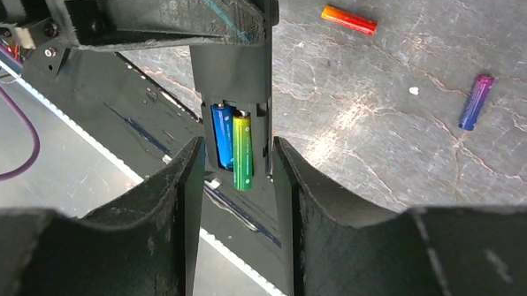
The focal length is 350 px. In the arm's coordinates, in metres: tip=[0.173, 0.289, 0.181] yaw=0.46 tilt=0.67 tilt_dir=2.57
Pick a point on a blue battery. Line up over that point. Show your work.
Blue battery: at (221, 134)
Where the gripper would land: (257, 122)
Gap right in the image ≈ -0.019 m
Gap up in the image ≈ -0.009 m
Image right, in the arm's axes = (cos(yaw), sin(yaw)) = (cos(0.46), sin(0.46)) = (0.896, 0.444)
Image up, in the arm's axes = (-sin(yaw), cos(yaw)) = (-0.444, 0.896)
Move = gap right × image right + gap up × image up = -0.019 × (0.896, 0.444) + (-0.009) × (-0.444, 0.896) = (-0.013, -0.017) m
Goal = tip + move = (0.173, 0.289) + (-0.013, -0.017) = (0.160, 0.272) m
Length of the move = √((-0.013)² + (-0.017)²) = 0.021 m
Lined up to begin with (within 0.02 m)? 0.021 ≥ 0.02, so no
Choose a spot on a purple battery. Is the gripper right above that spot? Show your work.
Purple battery: at (475, 102)
Where the gripper would land: (257, 122)
Gap right in the image ≈ 0.126 m
Gap up in the image ≈ -0.016 m (as if seen from straight overhead; perspective puts the point's pixel above the landing spot)
Image right, in the arm's axes = (cos(yaw), sin(yaw)) = (cos(0.46), sin(0.46)) = (0.896, 0.444)
Image up, in the arm's axes = (-sin(yaw), cos(yaw)) = (-0.444, 0.896)
Move = gap right × image right + gap up × image up = 0.126 × (0.896, 0.444) + (-0.016) × (-0.444, 0.896) = (0.120, 0.042) m
Goal = tip + move = (0.173, 0.289) + (0.120, 0.042) = (0.293, 0.331) m
Length of the move = √(0.120² + 0.042²) = 0.127 m
Lined up (within 0.02 m)? 0.127 ≥ 0.02, so no
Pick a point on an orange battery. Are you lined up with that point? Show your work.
Orange battery: at (349, 19)
Where the gripper would land: (257, 122)
Gap right in the image ≈ 0.030 m
Gap up in the image ≈ 0.041 m
Image right, in the arm's axes = (cos(yaw), sin(yaw)) = (cos(0.46), sin(0.46)) = (0.896, 0.444)
Image up, in the arm's axes = (-sin(yaw), cos(yaw)) = (-0.444, 0.896)
Move = gap right × image right + gap up × image up = 0.030 × (0.896, 0.444) + 0.041 × (-0.444, 0.896) = (0.009, 0.050) m
Goal = tip + move = (0.173, 0.289) + (0.009, 0.050) = (0.182, 0.339) m
Length of the move = √(0.009² + 0.050²) = 0.051 m
Lined up (within 0.02 m)? 0.051 ≥ 0.02, so no
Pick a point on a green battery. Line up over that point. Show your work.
Green battery: at (242, 150)
Where the gripper would land: (257, 122)
Gap right in the image ≈ -0.008 m
Gap up in the image ≈ -0.017 m
Image right, in the arm's axes = (cos(yaw), sin(yaw)) = (cos(0.46), sin(0.46)) = (0.896, 0.444)
Image up, in the arm's axes = (-sin(yaw), cos(yaw)) = (-0.444, 0.896)
Move = gap right × image right + gap up × image up = -0.008 × (0.896, 0.444) + (-0.017) × (-0.444, 0.896) = (0.000, -0.019) m
Goal = tip + move = (0.173, 0.289) + (0.000, -0.019) = (0.173, 0.270) m
Length of the move = √(0.000² + (-0.019)²) = 0.019 m
Lined up to begin with (within 0.02 m)? 0.019 < 0.02, so yes
